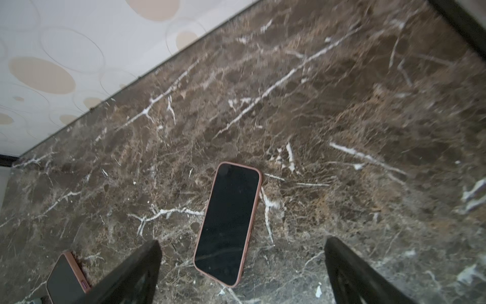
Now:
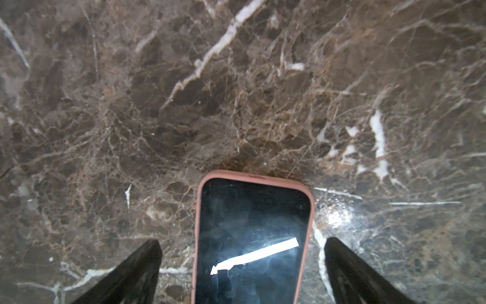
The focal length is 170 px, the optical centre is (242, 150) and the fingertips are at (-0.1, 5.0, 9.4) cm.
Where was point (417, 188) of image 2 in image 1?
[308, 176]
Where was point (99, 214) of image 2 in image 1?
[176, 180]
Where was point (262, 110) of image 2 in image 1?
[247, 140]
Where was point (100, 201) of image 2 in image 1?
[179, 174]
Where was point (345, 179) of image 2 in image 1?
[277, 170]
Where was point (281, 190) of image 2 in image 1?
[249, 170]
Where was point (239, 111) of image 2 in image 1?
[238, 141]
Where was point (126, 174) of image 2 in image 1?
[193, 163]
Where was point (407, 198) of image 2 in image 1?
[304, 181]
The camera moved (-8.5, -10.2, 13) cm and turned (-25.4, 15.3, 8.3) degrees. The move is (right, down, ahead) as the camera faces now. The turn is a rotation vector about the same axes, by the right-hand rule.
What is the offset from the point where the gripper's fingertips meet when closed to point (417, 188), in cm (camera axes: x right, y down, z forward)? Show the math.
Same point in image 1: (308, 176)
Lens distortion: small
Without the rotation = (308, 176) rotated by (25.4, -15.3, -8.3) degrees = (258, 93)
Parallax in x = 258 - 417 = -159 px
Pixels from centre = 258 - 242 = 16 px
Depth = (focal length · move right - pixels from centre · move ahead) / parallax = (170 · (-8.5) - 16 · 13) / (-159) = (-1445 - 208) / (-159) = -1653 / (-159) = 10.4 cm
Right of the camera = (x - centre x) · depth / focal length = (417 - 242) · 10.4 / 170 = 10.7 cm
Down from the camera = (y - centre y) · depth / focal length = (188 - 150) · 10.4 / 170 = 2.3 cm
From the fingertips = (right, down, depth) - fingertips = (10.7, 2.3, 10.4) - (-0.1, 5.0, 9.4) = (10.8, -2.7, 1.0) cm
Would closing now pinch that exact spot? no
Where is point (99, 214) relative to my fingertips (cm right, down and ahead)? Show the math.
Same point in image 1: (176, 180)
Lens distortion: small
Without the rotation = (176, 180) rotated by (25.4, -15.3, -8.3) degrees = (115, 116)
Parallax in y = 116 - 214 = -98 px
Pixels from centre = 116 - 150 = -34 px
Depth = (focal length · move down - pixels from centre · move ahead) / parallax = (170 · (-10.2) - (-34) · 13) / (-98) = (-1734 - (-442)) / (-98) = -1292 / (-98) = 13.2 cm
Right of the camera ≈ -11.1 cm
Down from the camera ≈ 4.6 cm
From the fingertips = (right, down, depth) - fingertips = (-11.1, 4.6, 13.2) - (-0.1, 5.0, 9.4) = (-11.0, -0.4, 3.8) cm
Would closing now pinch that exact spot? no
